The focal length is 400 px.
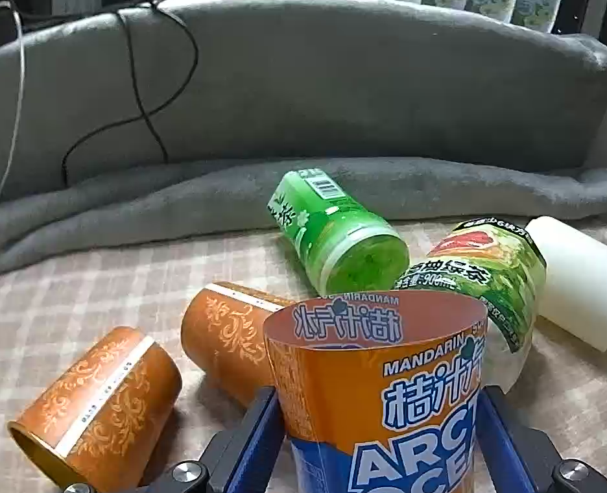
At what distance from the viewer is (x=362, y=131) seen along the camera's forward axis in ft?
1.193

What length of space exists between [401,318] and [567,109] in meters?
0.420

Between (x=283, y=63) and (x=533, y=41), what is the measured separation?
0.249m

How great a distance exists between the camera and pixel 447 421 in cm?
8.2

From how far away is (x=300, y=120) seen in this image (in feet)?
1.147

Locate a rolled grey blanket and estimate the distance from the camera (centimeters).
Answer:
(258, 197), 33.8 centimeters

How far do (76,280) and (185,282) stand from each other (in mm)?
103

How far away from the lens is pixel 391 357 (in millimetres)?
80

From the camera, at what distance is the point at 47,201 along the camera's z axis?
0.316 metres

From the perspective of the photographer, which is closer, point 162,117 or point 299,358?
point 299,358

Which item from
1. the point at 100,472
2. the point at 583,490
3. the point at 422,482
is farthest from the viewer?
the point at 100,472

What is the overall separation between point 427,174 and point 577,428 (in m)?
0.252

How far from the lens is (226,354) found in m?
0.186

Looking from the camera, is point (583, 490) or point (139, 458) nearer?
point (583, 490)

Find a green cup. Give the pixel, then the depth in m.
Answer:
(337,235), 0.245 m

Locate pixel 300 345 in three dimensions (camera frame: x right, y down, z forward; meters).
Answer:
(-0.001, 0.023, 0.091)

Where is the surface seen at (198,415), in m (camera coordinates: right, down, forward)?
(-0.064, 0.094, 0.210)

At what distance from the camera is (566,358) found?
0.757 feet

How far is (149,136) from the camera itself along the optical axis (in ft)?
1.088
